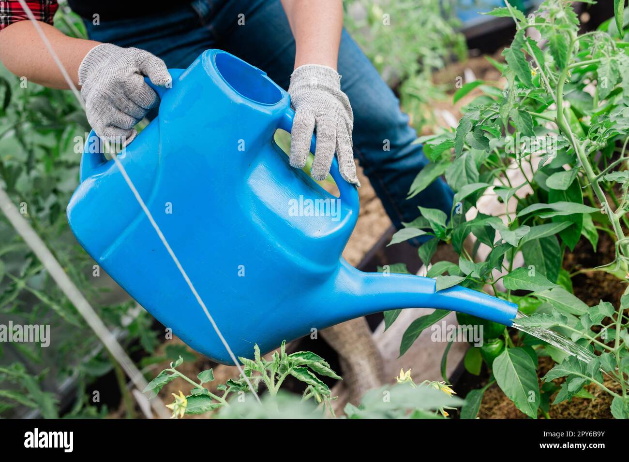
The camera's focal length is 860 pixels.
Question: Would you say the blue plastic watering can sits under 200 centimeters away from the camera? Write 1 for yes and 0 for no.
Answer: 1

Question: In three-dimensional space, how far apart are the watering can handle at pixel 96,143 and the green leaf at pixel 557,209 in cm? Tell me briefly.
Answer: Around 60.4 centimeters, point to point.

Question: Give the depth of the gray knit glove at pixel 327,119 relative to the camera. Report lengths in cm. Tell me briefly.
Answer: It's 108.1 centimeters away.

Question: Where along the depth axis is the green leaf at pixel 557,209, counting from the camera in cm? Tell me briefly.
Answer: Depth: 112.7 centimeters.

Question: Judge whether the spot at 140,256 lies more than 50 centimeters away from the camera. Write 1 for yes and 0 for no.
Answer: 1

